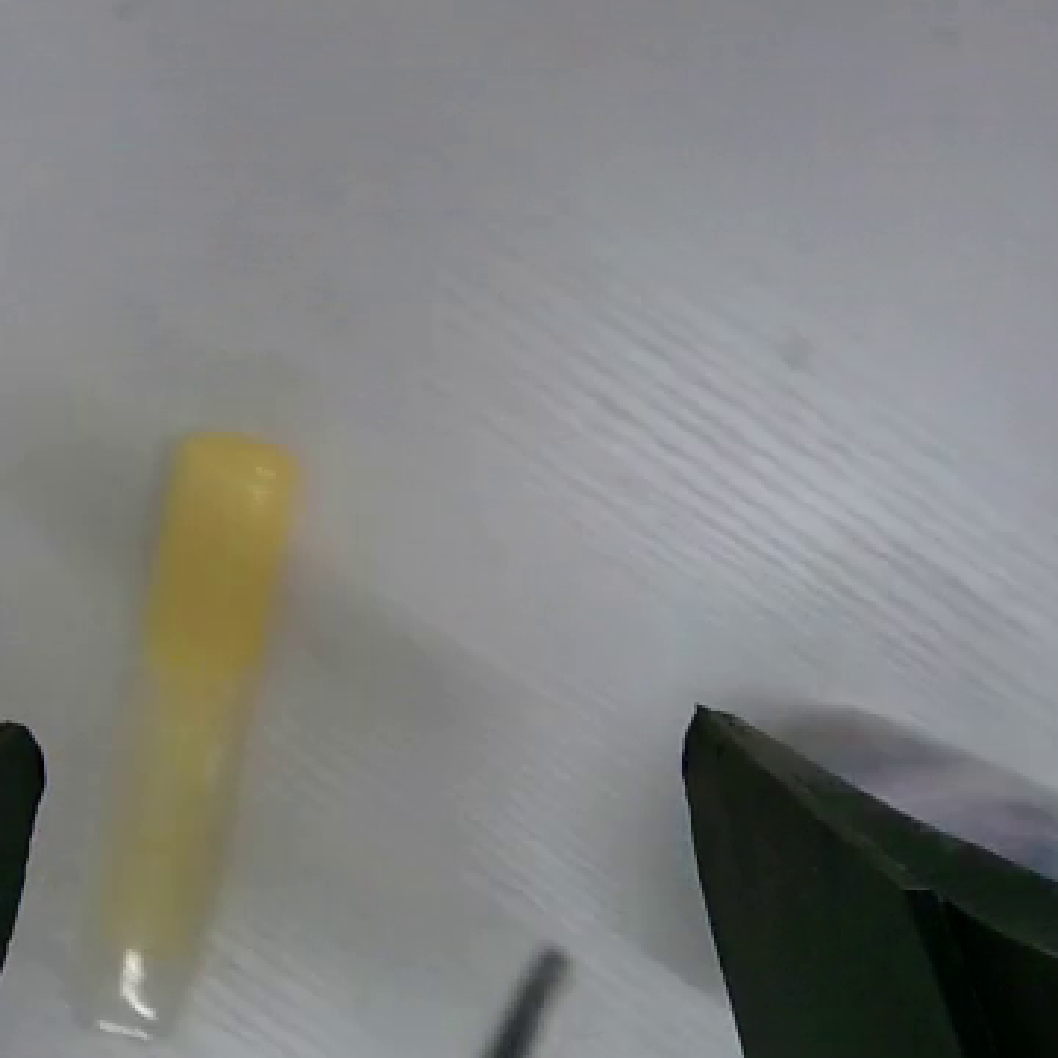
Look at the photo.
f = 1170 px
Query: Would a person facing the camera need to reach to their right to get the yellow highlighter at (221,553)?
a) no
b) yes
Result: b) yes
Query: Would cropping away the left half of this picture keep the yellow highlighter at (221,553) in view?
a) no
b) yes
Result: a) no
